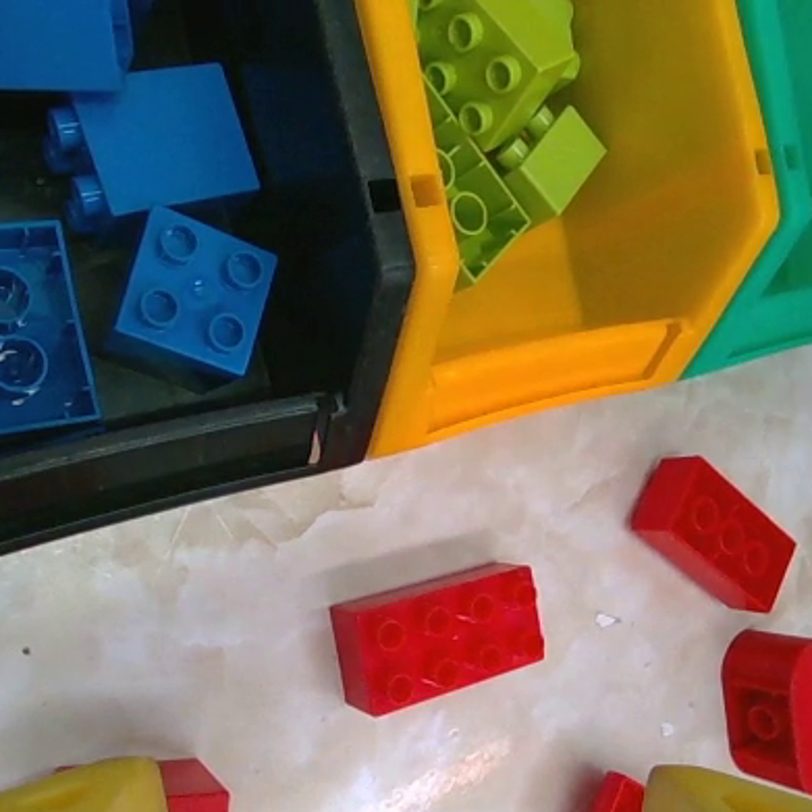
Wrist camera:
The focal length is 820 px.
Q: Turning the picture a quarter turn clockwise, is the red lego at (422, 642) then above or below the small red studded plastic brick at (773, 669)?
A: above
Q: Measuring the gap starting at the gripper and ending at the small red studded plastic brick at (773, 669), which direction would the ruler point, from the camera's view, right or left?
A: right
